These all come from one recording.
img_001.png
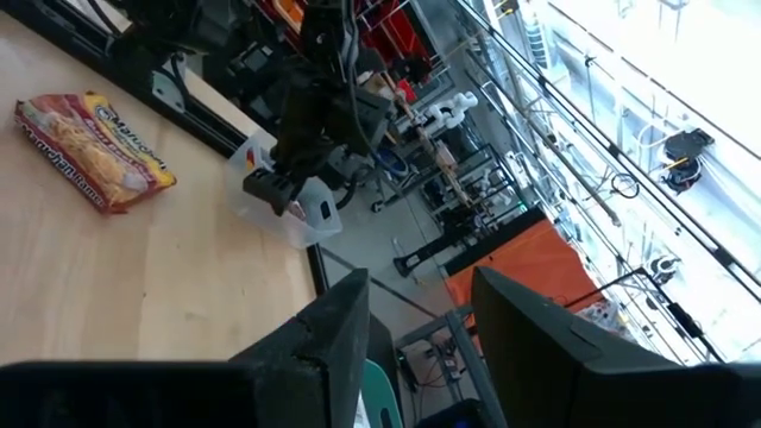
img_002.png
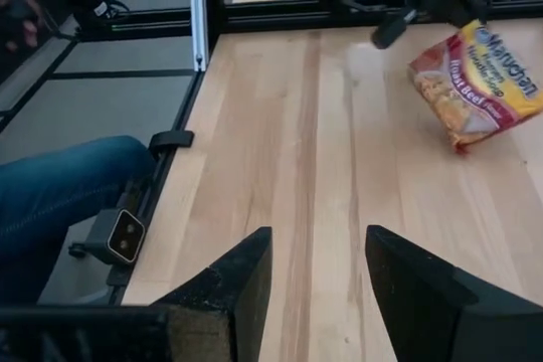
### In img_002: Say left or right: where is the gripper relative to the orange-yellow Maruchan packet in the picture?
Left.

